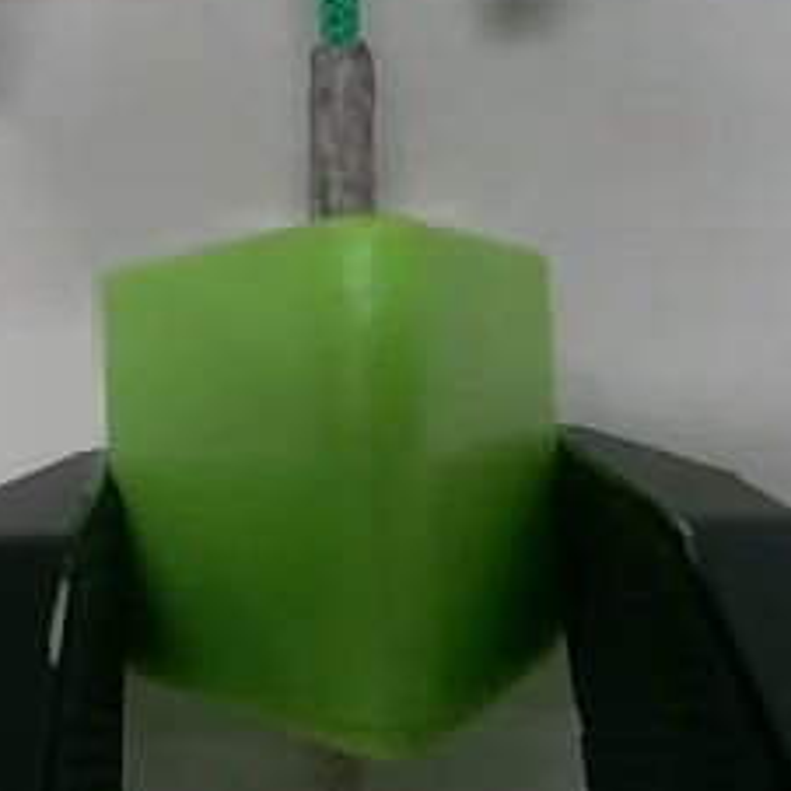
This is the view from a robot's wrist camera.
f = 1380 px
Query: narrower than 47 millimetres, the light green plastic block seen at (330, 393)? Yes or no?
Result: Yes
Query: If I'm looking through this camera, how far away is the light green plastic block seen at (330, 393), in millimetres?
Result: 79
